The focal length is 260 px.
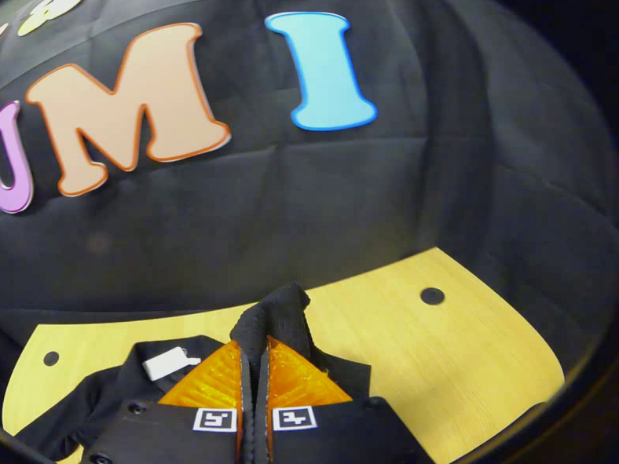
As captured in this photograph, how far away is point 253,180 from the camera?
43.8 cm

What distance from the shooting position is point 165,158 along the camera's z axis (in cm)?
37.5

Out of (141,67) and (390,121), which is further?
(390,121)

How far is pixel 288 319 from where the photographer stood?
6.51 inches

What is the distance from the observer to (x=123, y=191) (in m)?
0.373

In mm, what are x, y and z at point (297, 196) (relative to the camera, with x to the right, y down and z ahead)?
(-20, -74, 473)

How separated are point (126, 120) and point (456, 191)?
74.4cm

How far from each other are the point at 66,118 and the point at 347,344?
0.685 metres

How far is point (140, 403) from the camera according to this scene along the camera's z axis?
5.1cm

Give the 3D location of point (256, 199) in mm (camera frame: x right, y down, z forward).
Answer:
(-92, -68, 454)

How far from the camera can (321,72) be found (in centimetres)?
38.8

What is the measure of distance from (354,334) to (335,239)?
21.7 cm

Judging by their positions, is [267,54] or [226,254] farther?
[226,254]

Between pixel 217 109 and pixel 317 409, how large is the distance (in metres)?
0.450

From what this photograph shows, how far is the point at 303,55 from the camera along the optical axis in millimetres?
365

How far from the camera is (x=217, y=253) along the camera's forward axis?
477 mm

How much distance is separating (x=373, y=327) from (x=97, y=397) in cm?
49.6

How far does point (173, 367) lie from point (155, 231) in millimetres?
285

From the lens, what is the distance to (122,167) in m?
0.354

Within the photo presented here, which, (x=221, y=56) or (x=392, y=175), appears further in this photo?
(x=392, y=175)

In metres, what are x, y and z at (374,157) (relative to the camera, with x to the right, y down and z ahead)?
(0.134, -0.164, 0.483)
